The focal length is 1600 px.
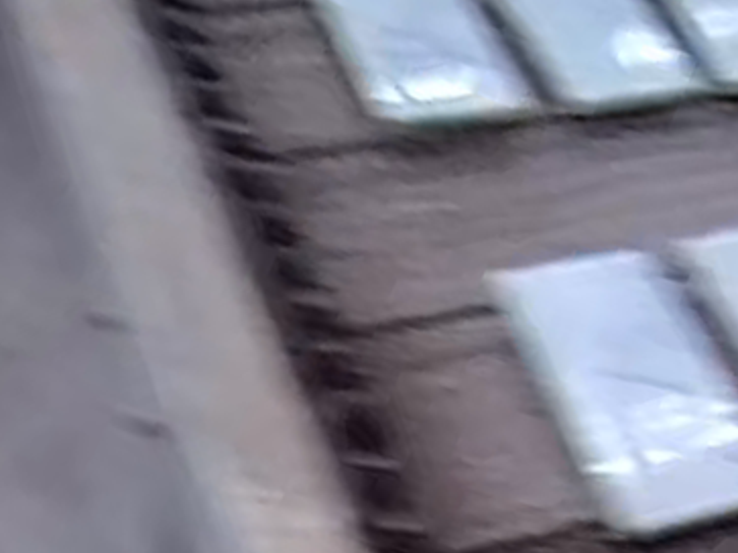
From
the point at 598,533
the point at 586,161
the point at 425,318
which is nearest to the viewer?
the point at 598,533

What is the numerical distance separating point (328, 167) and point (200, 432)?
226 mm

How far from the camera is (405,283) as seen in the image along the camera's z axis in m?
0.809

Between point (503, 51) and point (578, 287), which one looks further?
point (503, 51)

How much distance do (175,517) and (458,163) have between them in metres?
0.289

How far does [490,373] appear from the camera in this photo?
0.775 metres

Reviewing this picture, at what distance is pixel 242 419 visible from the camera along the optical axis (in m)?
0.711

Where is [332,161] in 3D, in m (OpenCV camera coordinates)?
(-0.018, -0.062, 0.888)

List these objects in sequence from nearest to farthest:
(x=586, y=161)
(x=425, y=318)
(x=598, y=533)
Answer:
(x=598, y=533)
(x=425, y=318)
(x=586, y=161)

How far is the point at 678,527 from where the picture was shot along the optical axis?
69.5 centimetres

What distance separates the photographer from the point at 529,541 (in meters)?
0.691

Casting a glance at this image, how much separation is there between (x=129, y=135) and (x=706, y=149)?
0.326 meters

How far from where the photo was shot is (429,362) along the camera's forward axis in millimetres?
774

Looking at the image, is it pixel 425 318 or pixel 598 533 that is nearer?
pixel 598 533

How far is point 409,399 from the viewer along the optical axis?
2.480ft

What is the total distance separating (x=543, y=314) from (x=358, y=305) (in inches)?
3.60

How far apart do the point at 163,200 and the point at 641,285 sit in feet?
0.800

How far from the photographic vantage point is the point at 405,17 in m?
1.014

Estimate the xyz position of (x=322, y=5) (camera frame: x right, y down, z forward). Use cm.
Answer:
(-2.7, -16.6, 101.9)

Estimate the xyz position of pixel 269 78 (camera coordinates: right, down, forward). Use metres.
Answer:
(-0.055, -0.113, 0.948)

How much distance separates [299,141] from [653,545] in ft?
1.050

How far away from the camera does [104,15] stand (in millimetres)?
965
